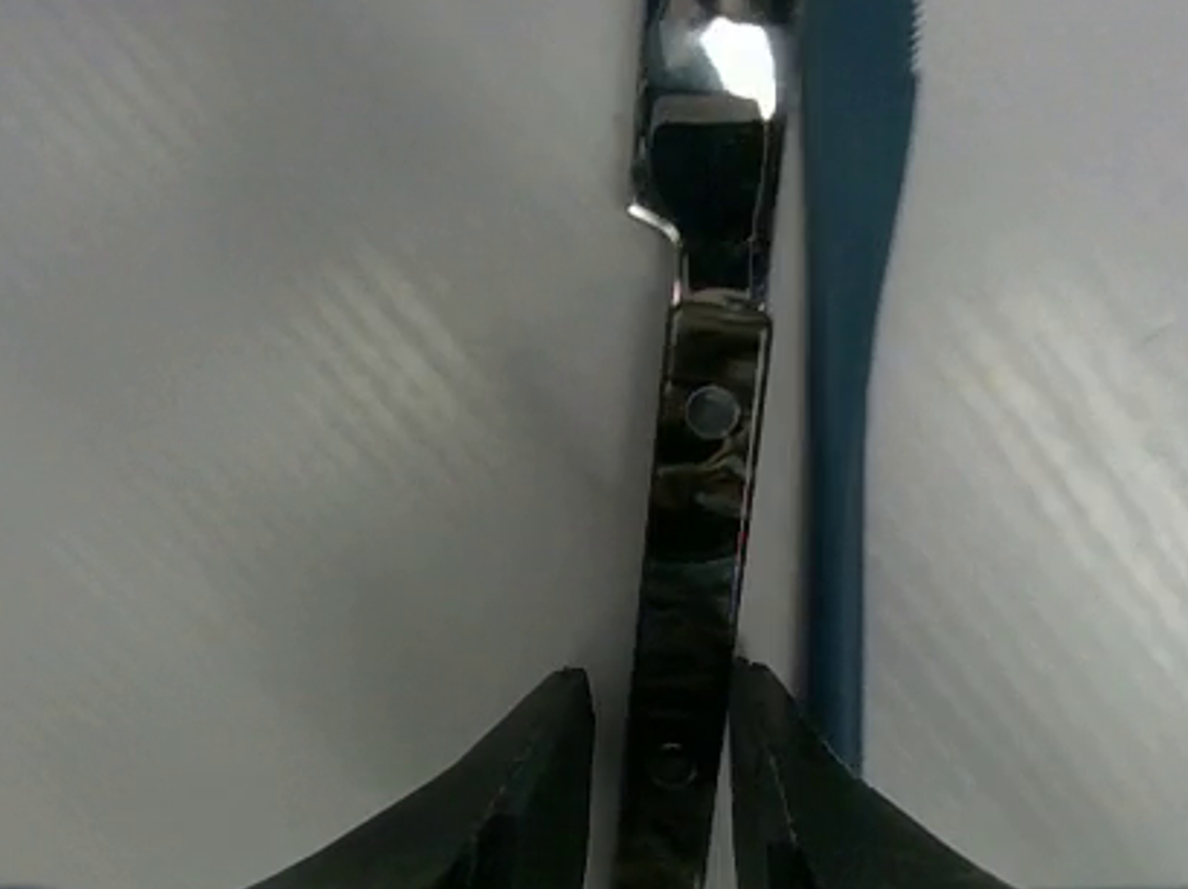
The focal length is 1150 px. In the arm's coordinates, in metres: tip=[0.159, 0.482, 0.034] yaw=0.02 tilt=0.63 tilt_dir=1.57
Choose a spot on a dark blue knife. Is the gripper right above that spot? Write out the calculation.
Dark blue knife: pixel (861, 242)
Going straight down, the gripper lands at: (659, 688)
Error right in the picture ≈ 0.025 m
Error up in the picture ≈ 0.056 m
Picture right, in the arm's axes = (cos(yaw), sin(yaw)) = (cos(0.02), sin(0.02)) = (1.000, 0.020)
Picture up, in the arm's axes = (-sin(yaw), cos(yaw)) = (-0.020, 1.000)
Move = error right * picture right + error up * picture up = 0.025 * (1.000, 0.020) + 0.056 * (-0.020, 1.000) = (0.024, 0.057) m
Target = tip + move = (0.159, 0.482) + (0.024, 0.057) = (0.183, 0.539) m
Distance to move = sqrt(0.024^2 + 0.057^2) = 0.062 m
Lined up (within 0.02 m)? 0.062 >= 0.02, so no
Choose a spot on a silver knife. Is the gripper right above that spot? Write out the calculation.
Silver knife: pixel (701, 460)
Going straight down, the gripper lands at: (659, 688)
Error right in the picture ≈ 0.006 m
Error up in the picture ≈ 0.030 m
Picture right, in the arm's axes = (cos(yaw), sin(yaw)) = (cos(0.02), sin(0.02)) = (1.000, 0.020)
Picture up, in the arm's axes = (-sin(yaw), cos(yaw)) = (-0.020, 1.000)
Move = error right * picture right + error up * picture up = 0.006 * (1.000, 0.020) + 0.030 * (-0.020, 1.000) = (0.005, 0.030) m
Target = tip + move = (0.159, 0.482) + (0.005, 0.030) = (0.164, 0.512) m
Distance to move = sqrt(0.005^2 + 0.030^2) = 0.030 m
Lined up (within 0.02 m)? 0.030 >= 0.02, so no
